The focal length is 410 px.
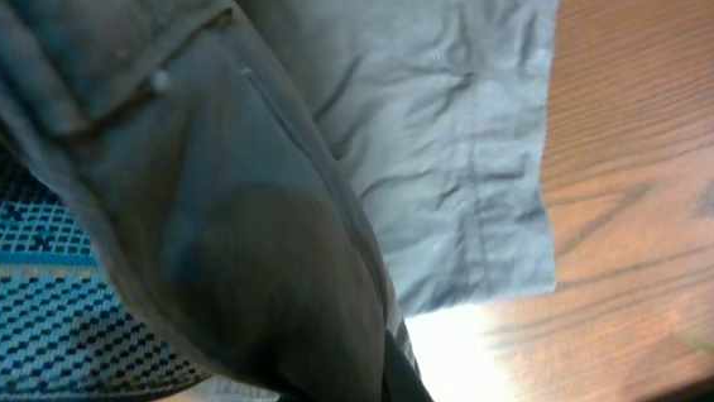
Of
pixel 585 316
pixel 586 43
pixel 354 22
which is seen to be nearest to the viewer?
pixel 354 22

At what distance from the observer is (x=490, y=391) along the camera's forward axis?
31.9 centimetres

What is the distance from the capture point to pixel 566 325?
311 millimetres

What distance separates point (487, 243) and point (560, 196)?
60mm

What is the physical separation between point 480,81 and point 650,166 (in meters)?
0.141

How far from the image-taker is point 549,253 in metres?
0.289

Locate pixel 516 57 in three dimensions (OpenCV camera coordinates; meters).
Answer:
(0.097, -0.087, 0.250)

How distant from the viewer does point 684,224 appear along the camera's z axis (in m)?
0.300

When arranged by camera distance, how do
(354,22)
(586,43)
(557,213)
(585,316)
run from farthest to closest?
(585,316) > (557,213) > (586,43) > (354,22)

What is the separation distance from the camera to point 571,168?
0.276 metres

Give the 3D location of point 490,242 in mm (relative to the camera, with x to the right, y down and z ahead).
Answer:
(92, 28, 281)

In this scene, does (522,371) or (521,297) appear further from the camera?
(522,371)

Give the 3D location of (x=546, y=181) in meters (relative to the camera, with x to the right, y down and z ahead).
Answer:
(0.127, -0.013, 0.276)

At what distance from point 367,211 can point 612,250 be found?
0.612ft

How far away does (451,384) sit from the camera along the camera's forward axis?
312 mm

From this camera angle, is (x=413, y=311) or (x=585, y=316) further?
(x=585, y=316)

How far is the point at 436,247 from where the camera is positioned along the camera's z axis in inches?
10.89

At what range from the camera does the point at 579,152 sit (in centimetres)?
27.4

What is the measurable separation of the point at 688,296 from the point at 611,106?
17.4 cm

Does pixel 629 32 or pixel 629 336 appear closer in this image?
pixel 629 32

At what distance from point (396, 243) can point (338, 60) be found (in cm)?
12.0

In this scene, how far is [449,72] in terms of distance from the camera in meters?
0.246

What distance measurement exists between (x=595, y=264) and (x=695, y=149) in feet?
0.340
